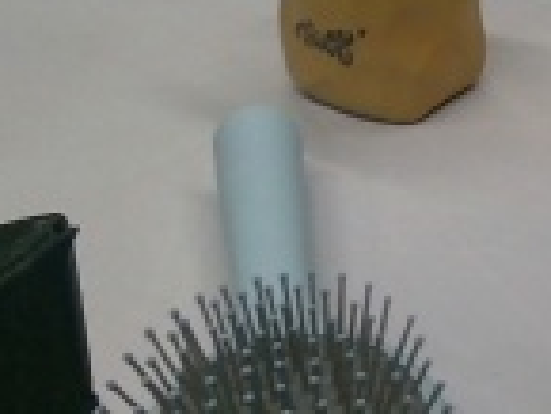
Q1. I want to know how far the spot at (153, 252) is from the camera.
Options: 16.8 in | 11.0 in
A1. 11.0 in

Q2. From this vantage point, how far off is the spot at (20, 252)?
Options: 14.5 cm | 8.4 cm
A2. 8.4 cm

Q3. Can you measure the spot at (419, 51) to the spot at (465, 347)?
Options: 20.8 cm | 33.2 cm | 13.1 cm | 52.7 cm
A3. 13.1 cm

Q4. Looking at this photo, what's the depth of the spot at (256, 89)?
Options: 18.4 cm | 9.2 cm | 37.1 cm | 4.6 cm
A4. 37.1 cm

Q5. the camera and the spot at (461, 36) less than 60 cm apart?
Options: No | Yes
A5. Yes

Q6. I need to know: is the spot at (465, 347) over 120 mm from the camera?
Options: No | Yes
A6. Yes

